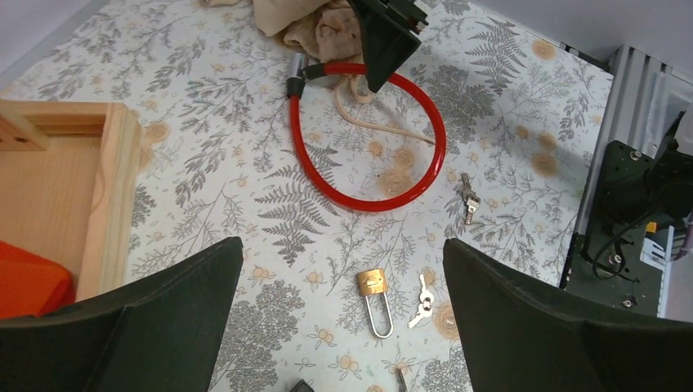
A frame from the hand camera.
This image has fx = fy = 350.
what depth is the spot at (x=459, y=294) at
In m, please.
0.128 m.
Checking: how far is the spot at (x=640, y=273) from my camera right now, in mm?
445 mm.
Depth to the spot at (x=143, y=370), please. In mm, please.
78 mm.
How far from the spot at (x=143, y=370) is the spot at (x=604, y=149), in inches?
24.4 in.
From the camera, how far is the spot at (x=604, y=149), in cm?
51.4 cm.
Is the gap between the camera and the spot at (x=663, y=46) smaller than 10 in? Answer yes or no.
No.
